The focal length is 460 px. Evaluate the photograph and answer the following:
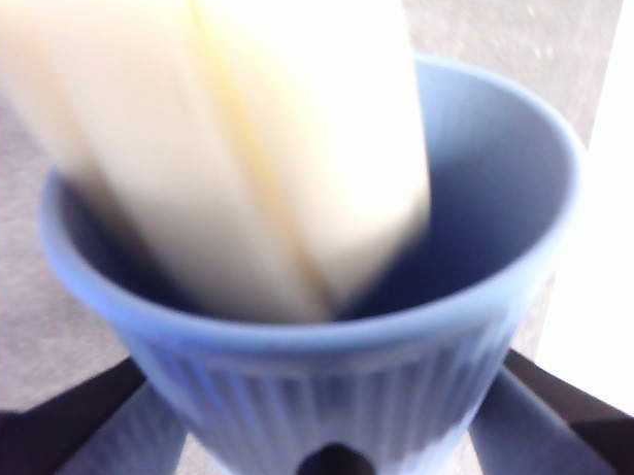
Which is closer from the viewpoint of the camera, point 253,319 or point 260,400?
point 260,400

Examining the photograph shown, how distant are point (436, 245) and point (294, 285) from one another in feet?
0.14

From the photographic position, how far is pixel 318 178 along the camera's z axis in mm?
81

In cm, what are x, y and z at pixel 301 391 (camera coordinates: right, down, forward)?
(-0.2, 2.0, 6.2)

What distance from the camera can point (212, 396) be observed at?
0.222 feet

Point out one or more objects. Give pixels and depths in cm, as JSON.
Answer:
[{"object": "cup", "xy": [331, 382], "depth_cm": 6.1}]

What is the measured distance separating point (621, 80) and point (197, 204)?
2.144ft

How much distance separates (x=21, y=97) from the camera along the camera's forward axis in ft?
0.31

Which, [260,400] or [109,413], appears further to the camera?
[109,413]

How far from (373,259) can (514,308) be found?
0.04m

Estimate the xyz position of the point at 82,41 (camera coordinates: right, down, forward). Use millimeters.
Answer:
(-33, -28, 68)

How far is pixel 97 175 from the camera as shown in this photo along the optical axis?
8.0cm

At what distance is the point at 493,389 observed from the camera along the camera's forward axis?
0.11 metres

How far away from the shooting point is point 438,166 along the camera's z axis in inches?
4.28

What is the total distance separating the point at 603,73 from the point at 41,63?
662mm

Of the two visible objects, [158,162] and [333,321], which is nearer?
[158,162]

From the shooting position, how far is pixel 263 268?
0.283 ft

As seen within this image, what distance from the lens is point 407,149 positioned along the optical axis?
9.2 cm
